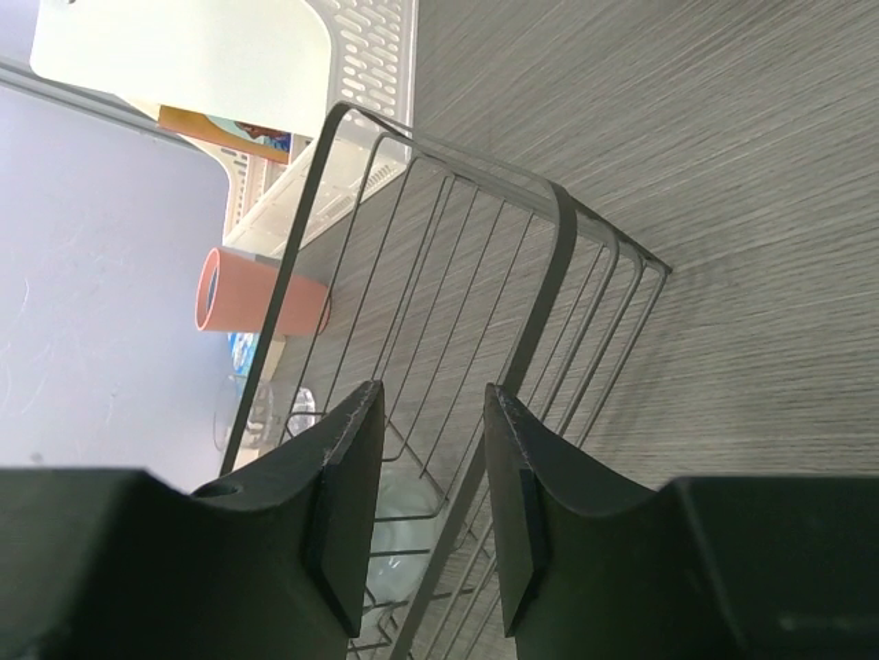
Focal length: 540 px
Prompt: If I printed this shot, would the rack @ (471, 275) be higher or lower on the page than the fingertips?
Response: Higher

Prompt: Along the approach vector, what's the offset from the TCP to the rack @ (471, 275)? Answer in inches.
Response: Around 8.1 inches

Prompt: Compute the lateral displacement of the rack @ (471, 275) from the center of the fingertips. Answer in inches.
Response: 1.0 inches right

